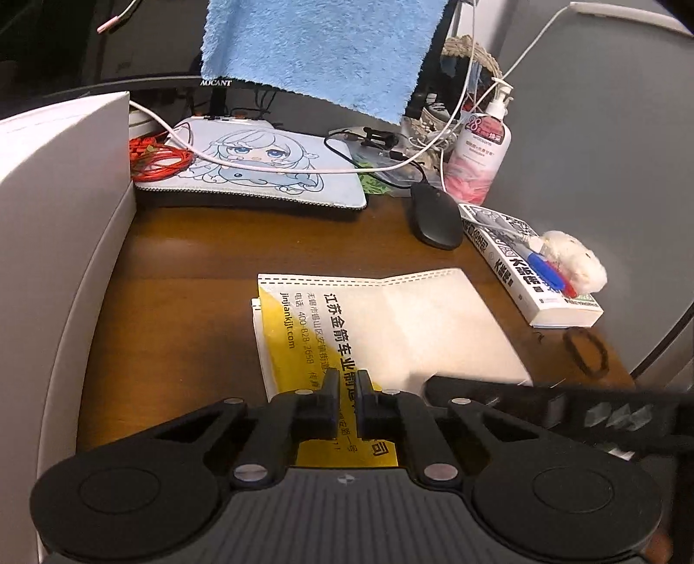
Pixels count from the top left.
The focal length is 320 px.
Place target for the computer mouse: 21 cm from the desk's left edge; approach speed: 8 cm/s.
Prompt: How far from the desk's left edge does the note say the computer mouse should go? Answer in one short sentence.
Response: The mouse should go 21 cm from the desk's left edge.

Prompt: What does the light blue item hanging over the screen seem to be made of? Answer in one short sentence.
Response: It seems to be made of soft, fluffy towel-like fabric.

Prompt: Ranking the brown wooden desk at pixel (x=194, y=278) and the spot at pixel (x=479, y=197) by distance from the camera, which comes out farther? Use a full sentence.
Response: Seen from the camera, of the brown wooden desk at pixel (x=194, y=278) and the spot at pixel (x=479, y=197) the further one is the spot at pixel (x=479, y=197).

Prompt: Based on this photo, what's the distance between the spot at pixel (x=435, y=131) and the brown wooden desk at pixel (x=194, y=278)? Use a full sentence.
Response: Taking depth into account, the spot at pixel (x=435, y=131) and the brown wooden desk at pixel (x=194, y=278) are 18.0 inches apart.

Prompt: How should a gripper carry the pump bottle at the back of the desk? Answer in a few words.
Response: Upright, gripped around its body

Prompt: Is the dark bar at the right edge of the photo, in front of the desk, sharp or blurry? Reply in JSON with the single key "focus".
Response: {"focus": "blurry"}

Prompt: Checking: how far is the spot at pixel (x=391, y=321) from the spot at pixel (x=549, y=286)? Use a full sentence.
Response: Going straight from the spot at pixel (x=391, y=321) to the spot at pixel (x=549, y=286) covers 7.2 inches.

